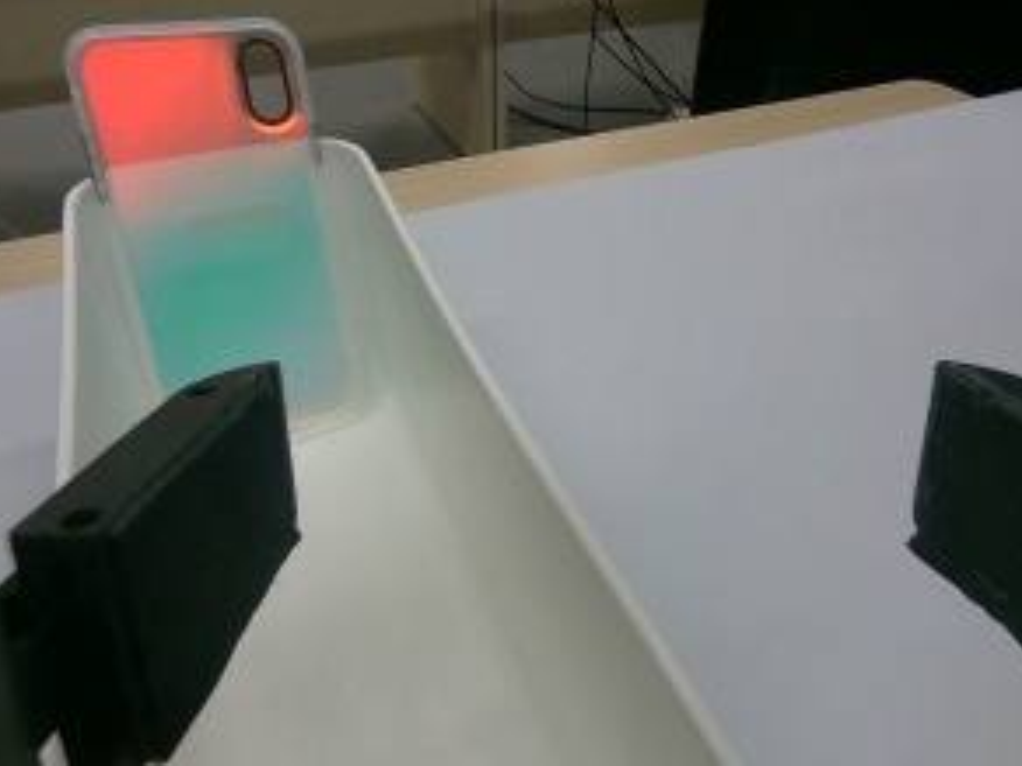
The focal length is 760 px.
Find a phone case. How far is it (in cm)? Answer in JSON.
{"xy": [187, 89], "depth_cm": 25.6}
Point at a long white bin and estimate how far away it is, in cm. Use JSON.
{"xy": [449, 641], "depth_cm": 22.9}
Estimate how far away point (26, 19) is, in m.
1.387
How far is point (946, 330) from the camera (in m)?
0.382
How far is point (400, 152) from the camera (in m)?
2.013
